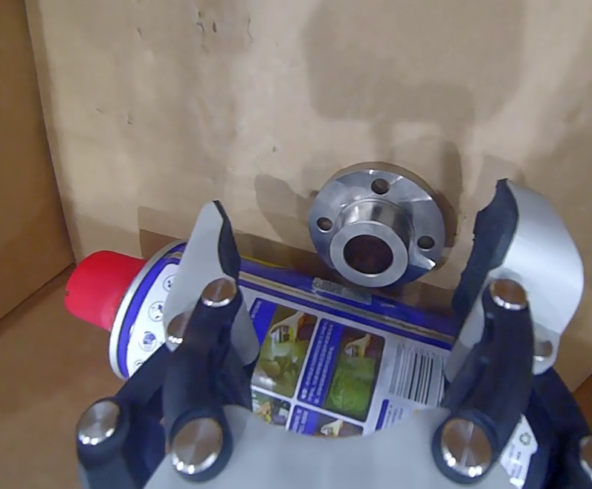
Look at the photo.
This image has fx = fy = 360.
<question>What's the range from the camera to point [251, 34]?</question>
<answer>12.1 centimetres</answer>
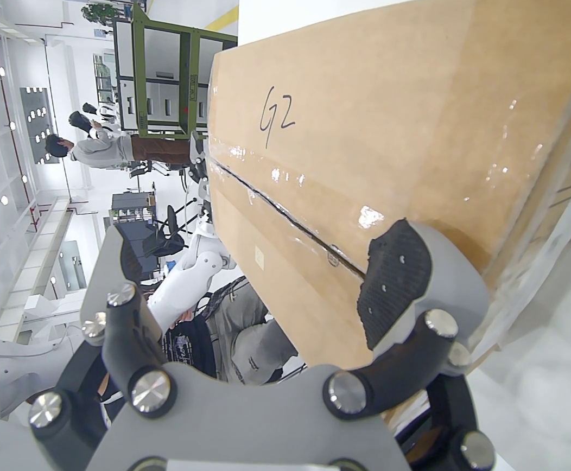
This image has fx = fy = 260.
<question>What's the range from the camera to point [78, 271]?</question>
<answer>542.8 centimetres</answer>
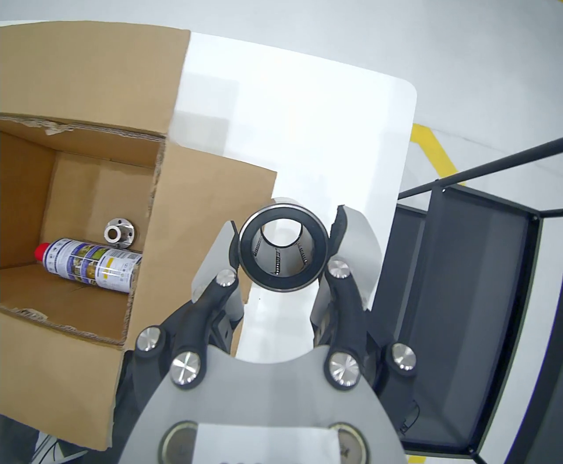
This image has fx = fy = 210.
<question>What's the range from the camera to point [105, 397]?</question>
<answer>20.3 centimetres</answer>
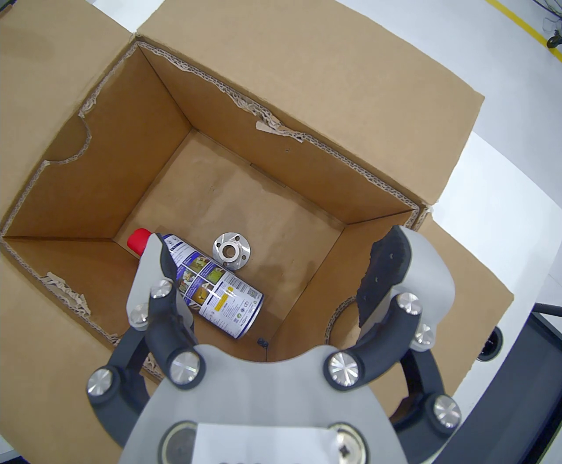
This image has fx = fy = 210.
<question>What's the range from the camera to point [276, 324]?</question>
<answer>30.8 centimetres</answer>
